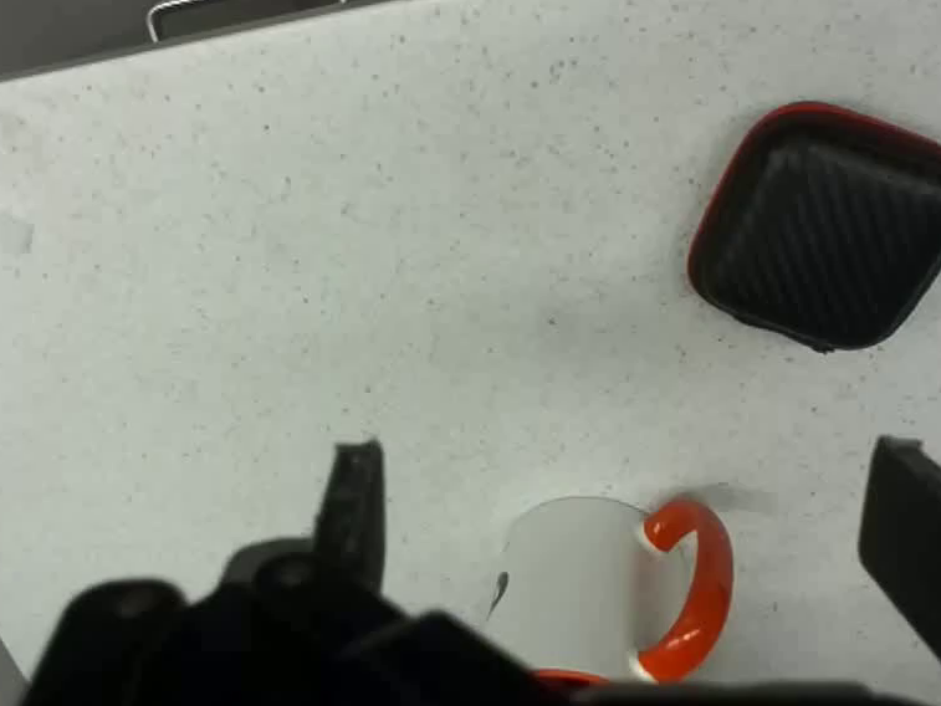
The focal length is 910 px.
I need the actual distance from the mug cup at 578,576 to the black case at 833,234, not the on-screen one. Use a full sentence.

Between the mug cup at 578,576 and the black case at 833,234, the distance is 15.9 centimeters.

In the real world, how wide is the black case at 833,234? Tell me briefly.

Width-wise, the black case at 833,234 comes in at 7.2 centimeters.

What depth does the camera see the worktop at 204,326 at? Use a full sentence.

Relative to the camera, the worktop at 204,326 sits at a depth of 39.8 centimeters.

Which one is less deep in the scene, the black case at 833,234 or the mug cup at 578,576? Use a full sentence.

Of the black case at 833,234 and the mug cup at 578,576, the lower depth value goes to the black case.

